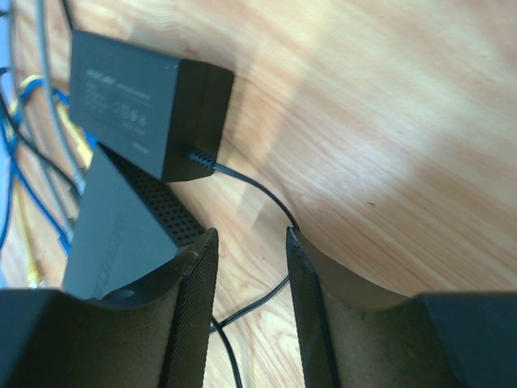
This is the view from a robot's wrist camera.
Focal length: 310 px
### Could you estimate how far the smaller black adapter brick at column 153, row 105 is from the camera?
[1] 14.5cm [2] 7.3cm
1

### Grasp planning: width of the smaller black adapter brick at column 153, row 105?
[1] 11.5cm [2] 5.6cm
2

